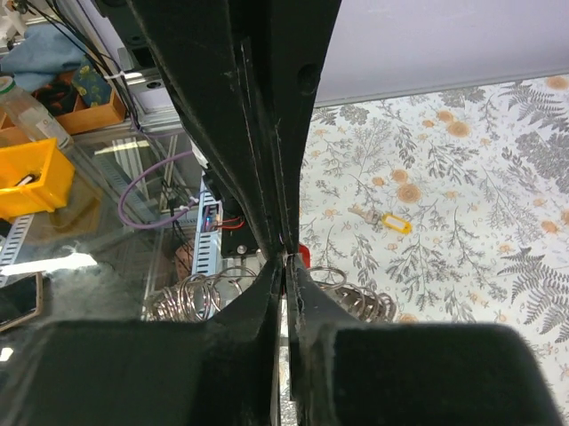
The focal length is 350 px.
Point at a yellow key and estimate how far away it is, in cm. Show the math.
Pixel: (394, 222)
Endpoints: (382, 217), (410, 229)
Size in the image = √((410 − 382)² + (229 − 217)²) = 30 px
True size ≈ 4.8 cm
Distance from the camera = focal length × true size / size in the image = 350 × 4.8 / 30 = 56.0 cm
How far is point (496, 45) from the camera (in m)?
0.708
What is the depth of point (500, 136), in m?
0.626
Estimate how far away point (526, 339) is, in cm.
44.0
